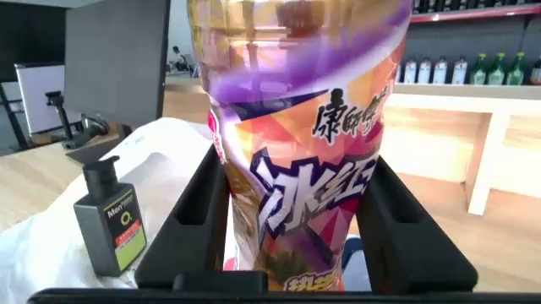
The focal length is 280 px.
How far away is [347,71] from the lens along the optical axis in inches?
2.48

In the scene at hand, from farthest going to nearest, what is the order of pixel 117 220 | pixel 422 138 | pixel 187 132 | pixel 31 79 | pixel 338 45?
pixel 31 79 > pixel 422 138 > pixel 187 132 > pixel 117 220 > pixel 338 45

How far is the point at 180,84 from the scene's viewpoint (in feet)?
2.05

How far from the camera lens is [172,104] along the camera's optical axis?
792 mm

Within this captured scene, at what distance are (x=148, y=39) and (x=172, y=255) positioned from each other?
58.4 centimetres

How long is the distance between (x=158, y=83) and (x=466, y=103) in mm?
516

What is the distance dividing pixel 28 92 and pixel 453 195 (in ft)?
4.51

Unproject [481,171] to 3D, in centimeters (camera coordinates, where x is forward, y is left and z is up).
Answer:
(39.3, -30.5, -2.4)

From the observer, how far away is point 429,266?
67 millimetres

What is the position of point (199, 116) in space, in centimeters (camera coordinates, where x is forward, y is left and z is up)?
(77.0, 19.4, 10.4)

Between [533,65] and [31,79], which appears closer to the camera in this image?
[31,79]

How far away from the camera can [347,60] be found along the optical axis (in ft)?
0.20

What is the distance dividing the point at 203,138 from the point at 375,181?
1.084 ft

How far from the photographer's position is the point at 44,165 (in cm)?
71.4

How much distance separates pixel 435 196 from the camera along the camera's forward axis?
1.538 ft

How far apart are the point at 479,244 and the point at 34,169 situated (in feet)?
3.05

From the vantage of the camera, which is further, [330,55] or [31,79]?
[31,79]

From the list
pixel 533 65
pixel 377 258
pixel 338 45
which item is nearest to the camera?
pixel 338 45

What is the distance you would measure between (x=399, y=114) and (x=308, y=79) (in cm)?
51.6

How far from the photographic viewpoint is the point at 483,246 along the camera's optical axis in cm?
35.2

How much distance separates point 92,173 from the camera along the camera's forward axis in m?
0.30

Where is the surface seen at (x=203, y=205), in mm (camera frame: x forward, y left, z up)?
(91, 21, -17)

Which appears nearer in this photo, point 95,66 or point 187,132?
point 187,132
